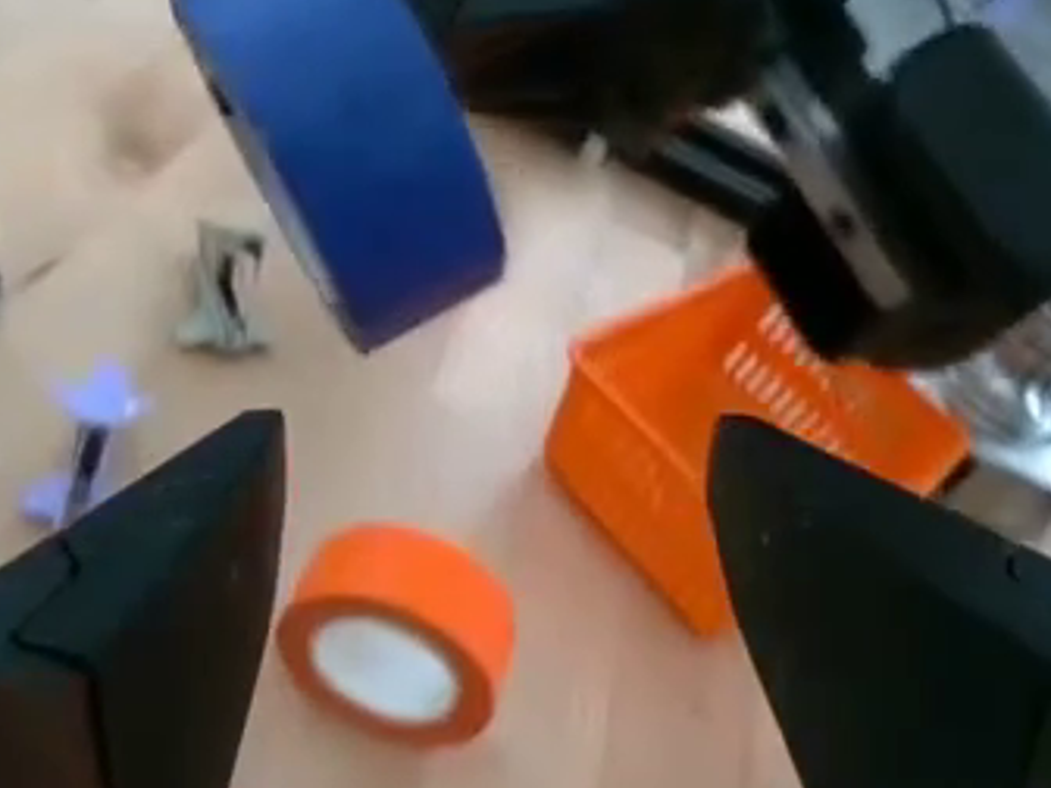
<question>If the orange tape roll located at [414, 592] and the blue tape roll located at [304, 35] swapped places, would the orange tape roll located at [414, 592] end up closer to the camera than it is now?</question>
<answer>yes</answer>
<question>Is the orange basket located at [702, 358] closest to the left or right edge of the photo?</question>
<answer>right</answer>
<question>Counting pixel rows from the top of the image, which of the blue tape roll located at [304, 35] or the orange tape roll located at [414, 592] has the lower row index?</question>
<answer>the blue tape roll</answer>
